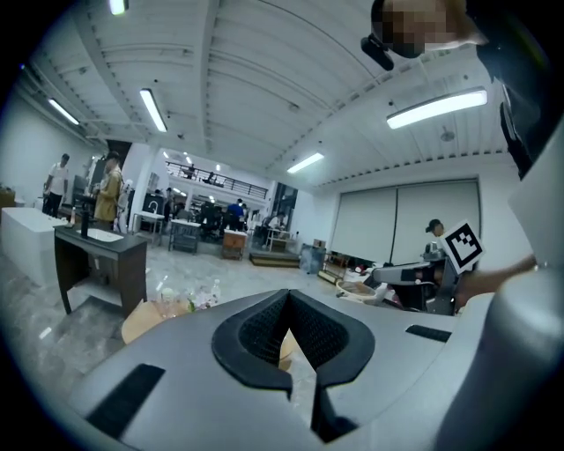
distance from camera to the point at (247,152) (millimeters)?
3135
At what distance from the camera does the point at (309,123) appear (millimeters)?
1863
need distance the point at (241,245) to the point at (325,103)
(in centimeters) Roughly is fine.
346
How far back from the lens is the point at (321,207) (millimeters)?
4348
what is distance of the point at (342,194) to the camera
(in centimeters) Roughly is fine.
386
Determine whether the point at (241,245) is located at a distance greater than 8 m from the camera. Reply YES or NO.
NO
